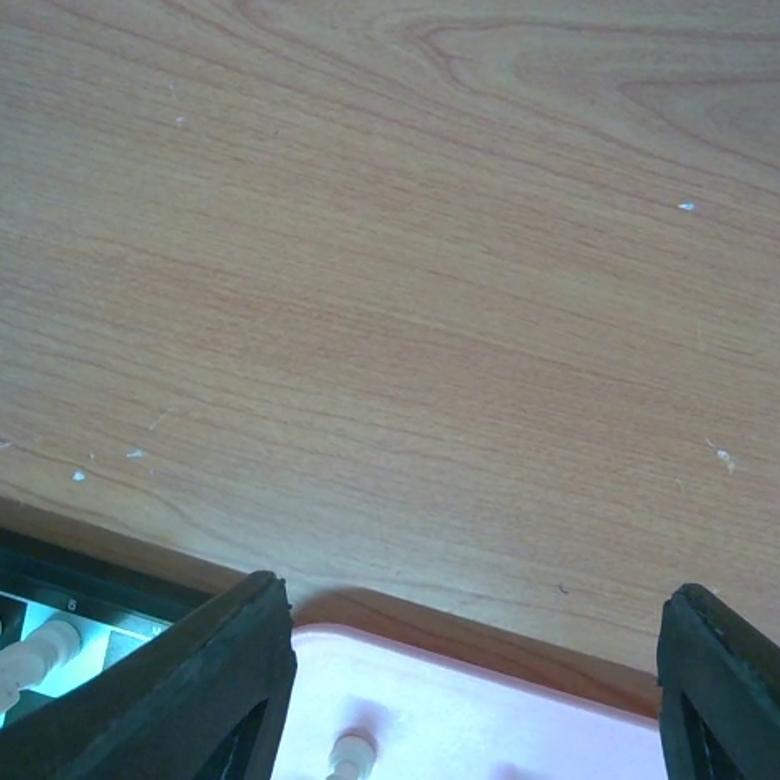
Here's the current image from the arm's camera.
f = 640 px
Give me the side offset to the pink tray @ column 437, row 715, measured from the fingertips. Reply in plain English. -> The lateral move that lines the hand up with the pink tray @ column 437, row 715 is 0.016 metres to the left.
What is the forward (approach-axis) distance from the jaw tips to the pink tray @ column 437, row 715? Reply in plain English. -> The axial distance from the jaws to the pink tray @ column 437, row 715 is 0.083 metres.
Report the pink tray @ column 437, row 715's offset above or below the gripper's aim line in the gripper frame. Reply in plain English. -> The gripper's vertical error to the pink tray @ column 437, row 715, expressed in its own frame, is 0.134 metres down.
